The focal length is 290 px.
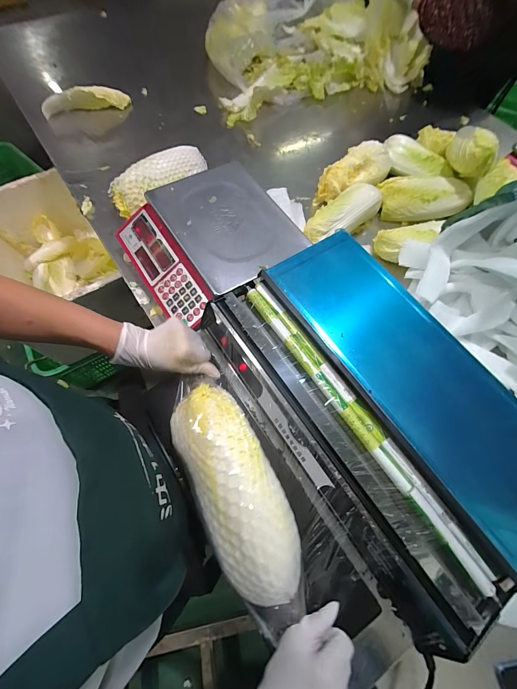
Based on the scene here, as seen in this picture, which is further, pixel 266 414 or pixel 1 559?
pixel 266 414

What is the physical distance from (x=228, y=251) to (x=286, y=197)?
0.868ft

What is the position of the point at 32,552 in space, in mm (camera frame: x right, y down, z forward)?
(-127, 117, 165)

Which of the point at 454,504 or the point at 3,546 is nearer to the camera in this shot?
the point at 3,546

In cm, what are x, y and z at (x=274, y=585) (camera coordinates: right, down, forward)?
(1.6, 24.1, 29.4)

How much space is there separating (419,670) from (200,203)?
81.8 cm

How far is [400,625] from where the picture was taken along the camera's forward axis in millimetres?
340

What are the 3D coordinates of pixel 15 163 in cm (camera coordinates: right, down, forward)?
(-113.6, -84.8, 137.2)

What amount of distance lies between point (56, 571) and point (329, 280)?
44.5cm

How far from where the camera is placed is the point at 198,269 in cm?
52.5

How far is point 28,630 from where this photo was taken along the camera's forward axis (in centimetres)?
14.8

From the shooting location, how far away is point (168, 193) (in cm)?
59.7

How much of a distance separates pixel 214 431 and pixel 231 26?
1332 mm

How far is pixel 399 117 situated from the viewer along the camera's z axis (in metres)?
0.95

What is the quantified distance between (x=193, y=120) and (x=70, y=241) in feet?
2.05

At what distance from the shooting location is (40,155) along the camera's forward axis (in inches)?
78.56

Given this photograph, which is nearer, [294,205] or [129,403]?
[129,403]

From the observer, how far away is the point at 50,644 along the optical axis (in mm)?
151

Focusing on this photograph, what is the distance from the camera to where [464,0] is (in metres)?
0.75

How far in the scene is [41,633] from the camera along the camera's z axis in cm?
15.1

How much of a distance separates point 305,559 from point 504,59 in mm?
1448

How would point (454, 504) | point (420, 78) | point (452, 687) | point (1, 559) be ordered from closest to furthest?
point (1, 559) < point (454, 504) < point (452, 687) < point (420, 78)

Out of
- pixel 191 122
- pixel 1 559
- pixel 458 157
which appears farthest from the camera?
pixel 191 122
